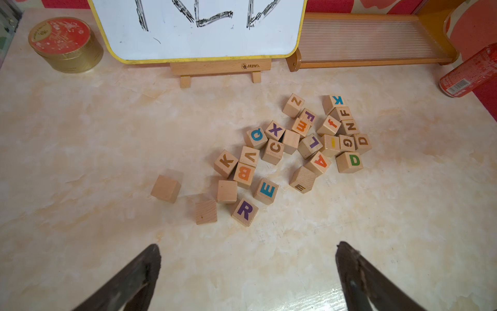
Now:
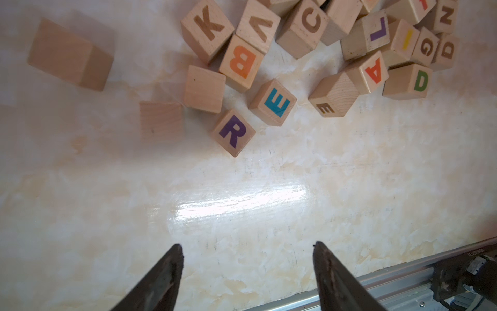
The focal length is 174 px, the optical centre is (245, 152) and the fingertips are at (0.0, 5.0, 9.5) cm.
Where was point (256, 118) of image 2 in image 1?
[259, 202]
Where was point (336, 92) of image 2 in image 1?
[301, 177]
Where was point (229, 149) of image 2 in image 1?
[244, 222]
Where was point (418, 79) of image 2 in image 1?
[352, 159]
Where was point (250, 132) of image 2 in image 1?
[255, 208]
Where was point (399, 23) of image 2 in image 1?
[324, 136]
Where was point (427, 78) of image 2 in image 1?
[358, 157]
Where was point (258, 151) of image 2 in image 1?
[265, 224]
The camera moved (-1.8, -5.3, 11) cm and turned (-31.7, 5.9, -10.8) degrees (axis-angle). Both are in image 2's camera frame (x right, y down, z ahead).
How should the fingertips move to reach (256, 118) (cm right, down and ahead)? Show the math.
Same point in image 1: (259, 202)
Lens distortion: small, but non-square pixels can throw off triangulation
Depth by eye ≈ 18.3 cm
Right of the camera ≈ 1.1 cm
Down from the camera ≈ -3.4 cm
Offset = (right, down, depth) - fingertips = (1.1, -3.4, 18.3) - (0.0, 5.0, 9.5) = (1.1, -8.4, 8.8) cm
Between the fingers? no
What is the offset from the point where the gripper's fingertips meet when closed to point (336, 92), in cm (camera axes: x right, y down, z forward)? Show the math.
Same point in image 1: (301, 177)
Lens distortion: small
Corrected for the turn = (301, 177) rotated by (31.7, -5.9, 10.8) degrees = (288, 87)
Parallax in x = 288 - 336 = -48 px
Pixels from centre = 288 - 245 = 43 px
Depth = (focal length × move right - pixels from centre × move ahead) / parallax = (174 × (-1.8) - 43 × 11) / (-48) = (-313.2 - 473) / (-48) = -786.2 / (-48) = 16.4 cm
Right of the camera ≈ 8.6 cm
Down from the camera ≈ -5.3 cm
Offset = (right, down, depth) - fingertips = (8.6, -5.3, 16.4) - (0.0, 5.0, 9.5) = (8.6, -10.3, 6.9) cm
Between the fingers? no
